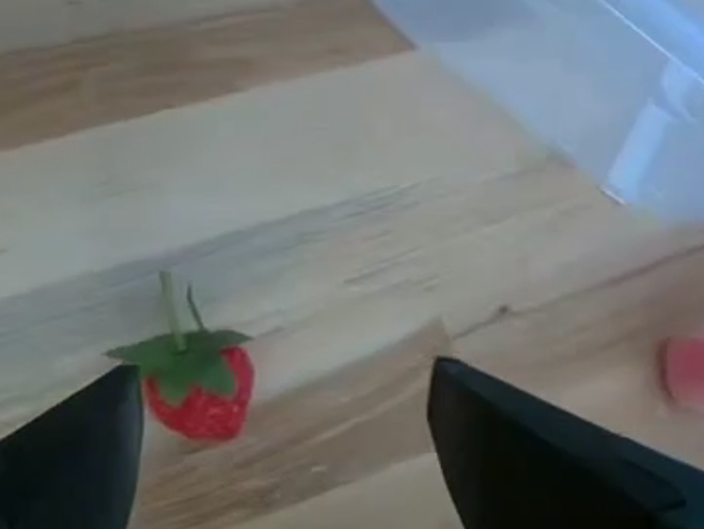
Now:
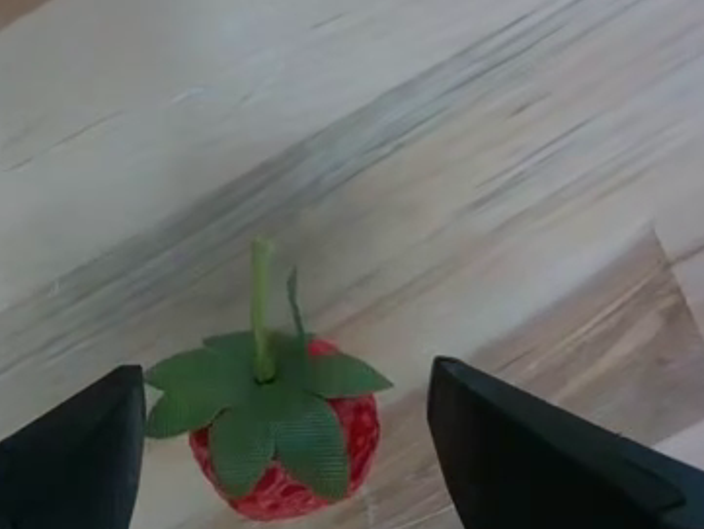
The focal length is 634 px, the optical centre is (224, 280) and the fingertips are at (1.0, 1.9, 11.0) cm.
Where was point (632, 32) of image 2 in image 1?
[439, 209]
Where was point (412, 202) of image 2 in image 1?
[308, 274]
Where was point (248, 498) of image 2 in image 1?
[181, 409]
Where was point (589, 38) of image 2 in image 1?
[418, 207]
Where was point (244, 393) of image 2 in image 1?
[172, 360]
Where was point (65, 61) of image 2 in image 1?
[136, 151]
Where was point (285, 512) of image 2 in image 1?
[203, 432]
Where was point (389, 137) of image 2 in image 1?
[304, 235]
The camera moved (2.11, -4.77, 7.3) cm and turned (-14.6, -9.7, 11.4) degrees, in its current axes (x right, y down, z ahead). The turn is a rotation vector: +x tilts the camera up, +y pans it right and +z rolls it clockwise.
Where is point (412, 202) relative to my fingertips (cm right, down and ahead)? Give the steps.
In image 1: (308, 274)
Lens distortion: small
Without the rotation = (308, 274) rotated by (14.6, 9.7, -11.4) degrees = (406, 76)
Disparity in y = 76 − 202 = -126 px
Pixels from centre = 76 − 280 = -204 px
Depth = (focal length × move down − pixels from centre × move ahead) / disparity = (634 × (-4.77) − (-204) × 7.3) / (-126) = (-3024.18 − (-1489.2)) / (-126) = -1534.98 / (-126) = 12.2 cm
Right of the camera = (x − centre x) × depth / focal length = (412 − 224) × 12.2 / 634 = 3.6 cm
Down from the camera = (y − centre y) × depth / focal length = (202 − 280) × 12.2 / 634 = -1.5 cm
Offset = (right, down, depth) − fingertips = (3.6, -1.5, 12.2) − (1.0, 1.9, 11.0) = (2.6, -3.4, 1.2) cm
Between the fingers? no
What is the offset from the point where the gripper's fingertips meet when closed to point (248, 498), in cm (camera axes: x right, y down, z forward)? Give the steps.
In image 1: (181, 409)
Lens distortion: small
Without the rotation = (181, 409) rotated by (14.6, 9.7, -11.4) degrees = (298, 242)
Disparity in y = 242 − 498 = -256 px
Pixels from centre = 242 − 280 = -38 px
Depth = (focal length × move down − pixels from centre × move ahead) / disparity = (634 × (-4.77) − (-38) × 7.3) / (-256) = (-3024.18 − (-277.4)) / (-256) = -2746.78 / (-256) = 10.7 cm
Right of the camera = (x − centre x) × depth / focal length = (248 − 224) × 10.7 / 634 = 0.4 cm
Down from the camera = (y − centre y) × depth / focal length = (498 − 280) × 10.7 / 634 = 3.7 cm
Offset = (right, down, depth) − fingertips = (0.4, 3.7, 10.7) − (1.0, 1.9, 11.0) = (-0.6, 1.8, -0.3) cm
Between the fingers? maybe
